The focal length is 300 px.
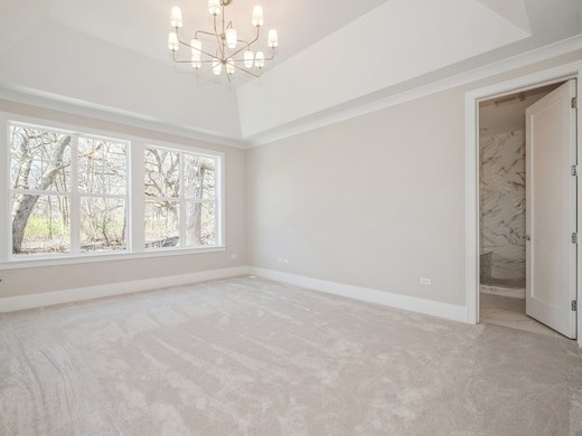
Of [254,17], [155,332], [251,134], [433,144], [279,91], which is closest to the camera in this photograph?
[254,17]

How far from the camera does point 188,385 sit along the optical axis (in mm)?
2059

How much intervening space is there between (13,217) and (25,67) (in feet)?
6.20

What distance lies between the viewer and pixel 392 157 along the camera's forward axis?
4106mm

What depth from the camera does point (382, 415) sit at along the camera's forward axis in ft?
5.96

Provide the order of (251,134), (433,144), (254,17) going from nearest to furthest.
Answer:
(254,17) → (433,144) → (251,134)

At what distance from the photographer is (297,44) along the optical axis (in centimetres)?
386

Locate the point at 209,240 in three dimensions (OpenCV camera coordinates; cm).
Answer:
(-164, 46, 591)

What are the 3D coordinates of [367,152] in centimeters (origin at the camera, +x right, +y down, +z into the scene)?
(107, -93, 435)

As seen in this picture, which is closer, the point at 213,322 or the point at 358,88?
the point at 213,322

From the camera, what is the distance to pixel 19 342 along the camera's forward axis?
2652mm

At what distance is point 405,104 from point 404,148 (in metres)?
0.56

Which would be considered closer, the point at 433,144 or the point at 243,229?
the point at 433,144

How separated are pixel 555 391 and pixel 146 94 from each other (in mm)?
5325

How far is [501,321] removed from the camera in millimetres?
3587

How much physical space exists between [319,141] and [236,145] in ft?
6.54

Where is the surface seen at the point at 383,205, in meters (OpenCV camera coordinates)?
(1.24, -0.17, 4.19)

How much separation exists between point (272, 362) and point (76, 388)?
1.40m

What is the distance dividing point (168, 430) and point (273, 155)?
15.7 ft

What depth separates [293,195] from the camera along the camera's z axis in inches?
212

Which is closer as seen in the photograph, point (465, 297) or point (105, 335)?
point (105, 335)

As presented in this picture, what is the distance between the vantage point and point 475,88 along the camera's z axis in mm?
3451

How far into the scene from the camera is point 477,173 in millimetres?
3432
